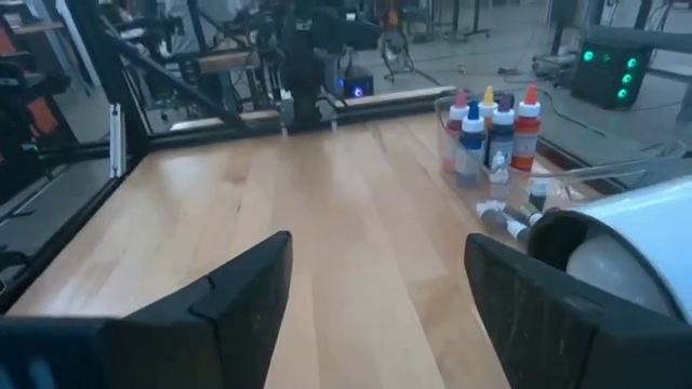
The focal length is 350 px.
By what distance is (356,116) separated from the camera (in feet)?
2.468

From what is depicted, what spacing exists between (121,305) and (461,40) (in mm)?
4552

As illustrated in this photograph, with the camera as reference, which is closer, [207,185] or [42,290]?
[42,290]

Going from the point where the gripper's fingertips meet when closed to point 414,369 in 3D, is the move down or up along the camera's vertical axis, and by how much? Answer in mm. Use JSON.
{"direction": "down", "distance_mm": 114}

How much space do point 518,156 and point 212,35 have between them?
1.708 meters

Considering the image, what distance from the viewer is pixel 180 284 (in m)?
0.373

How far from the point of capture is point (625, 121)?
2645 mm

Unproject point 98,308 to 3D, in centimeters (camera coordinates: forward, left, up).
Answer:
(35.5, 25.2, -11.7)

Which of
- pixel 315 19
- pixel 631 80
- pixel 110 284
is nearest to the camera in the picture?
pixel 110 284

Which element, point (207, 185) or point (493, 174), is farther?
point (207, 185)

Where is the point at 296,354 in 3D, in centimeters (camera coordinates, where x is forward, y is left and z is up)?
(28.8, 3.9, -13.3)

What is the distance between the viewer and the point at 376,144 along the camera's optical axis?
643mm

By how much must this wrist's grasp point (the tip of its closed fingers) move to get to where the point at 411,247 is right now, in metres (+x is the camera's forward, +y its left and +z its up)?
(0.279, -0.064, -0.041)

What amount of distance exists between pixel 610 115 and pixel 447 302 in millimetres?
3286

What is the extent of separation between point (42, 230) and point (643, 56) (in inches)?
146.51

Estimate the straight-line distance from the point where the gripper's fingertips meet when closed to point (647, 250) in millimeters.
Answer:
122

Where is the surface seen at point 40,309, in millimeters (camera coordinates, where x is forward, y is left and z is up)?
(362, 318, -121)

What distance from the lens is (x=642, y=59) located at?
2716 mm

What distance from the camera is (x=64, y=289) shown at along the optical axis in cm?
38.4

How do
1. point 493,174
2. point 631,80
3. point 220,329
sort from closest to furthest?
point 220,329, point 493,174, point 631,80

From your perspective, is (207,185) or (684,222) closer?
(684,222)

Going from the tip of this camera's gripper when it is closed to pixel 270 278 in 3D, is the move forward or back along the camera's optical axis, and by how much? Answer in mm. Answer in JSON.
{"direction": "back", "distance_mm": 27}

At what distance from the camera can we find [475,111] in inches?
17.64

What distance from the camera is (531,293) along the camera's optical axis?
75 millimetres

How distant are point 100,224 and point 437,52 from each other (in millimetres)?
4050

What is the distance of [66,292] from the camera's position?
1.248 feet

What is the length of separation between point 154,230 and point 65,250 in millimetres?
110
